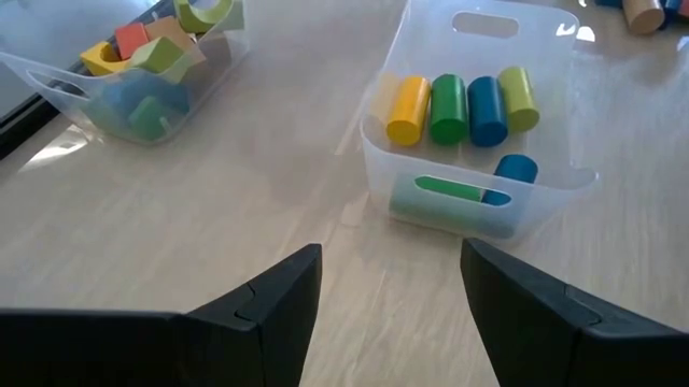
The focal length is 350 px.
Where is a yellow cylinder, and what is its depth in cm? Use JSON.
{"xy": [405, 124], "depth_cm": 28.5}
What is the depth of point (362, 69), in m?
0.37
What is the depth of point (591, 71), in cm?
36.4
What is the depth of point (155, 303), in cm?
23.4
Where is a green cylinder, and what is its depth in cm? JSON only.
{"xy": [448, 92], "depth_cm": 30.0}
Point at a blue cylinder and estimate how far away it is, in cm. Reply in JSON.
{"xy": [484, 92], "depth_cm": 29.9}
